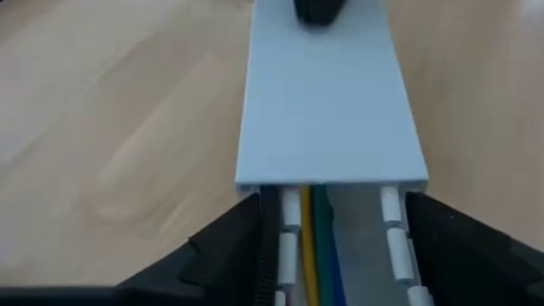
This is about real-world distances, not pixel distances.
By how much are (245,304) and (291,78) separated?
0.213ft

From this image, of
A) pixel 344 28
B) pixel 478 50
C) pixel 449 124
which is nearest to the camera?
pixel 344 28

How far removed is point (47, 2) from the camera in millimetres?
267

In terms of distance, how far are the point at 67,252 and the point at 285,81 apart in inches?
4.15

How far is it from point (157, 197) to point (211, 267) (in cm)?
10.1

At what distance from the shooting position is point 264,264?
0.088m

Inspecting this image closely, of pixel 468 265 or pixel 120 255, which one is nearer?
pixel 468 265

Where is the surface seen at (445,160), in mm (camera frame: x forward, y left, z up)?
(152, -72, -3)

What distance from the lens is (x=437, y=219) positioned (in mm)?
85

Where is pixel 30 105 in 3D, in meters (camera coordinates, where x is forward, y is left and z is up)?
(0.205, 0.123, 0.025)

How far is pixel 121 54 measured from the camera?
8.74 inches

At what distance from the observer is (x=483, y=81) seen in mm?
176

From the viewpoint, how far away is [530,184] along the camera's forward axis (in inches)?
5.53

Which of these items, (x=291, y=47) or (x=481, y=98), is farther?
(x=481, y=98)

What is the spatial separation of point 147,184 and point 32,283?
0.169 ft

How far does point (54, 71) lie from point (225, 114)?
0.108 metres

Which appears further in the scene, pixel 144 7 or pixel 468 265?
pixel 144 7

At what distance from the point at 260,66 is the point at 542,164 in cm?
12.0

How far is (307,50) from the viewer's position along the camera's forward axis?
12.3 centimetres

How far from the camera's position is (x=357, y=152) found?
9.7 centimetres

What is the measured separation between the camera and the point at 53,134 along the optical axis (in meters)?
0.189

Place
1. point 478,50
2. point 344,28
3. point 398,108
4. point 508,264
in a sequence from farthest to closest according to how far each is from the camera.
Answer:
point 478,50, point 344,28, point 398,108, point 508,264

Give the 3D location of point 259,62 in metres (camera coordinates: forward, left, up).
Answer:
(0.121, 0.004, 0.029)
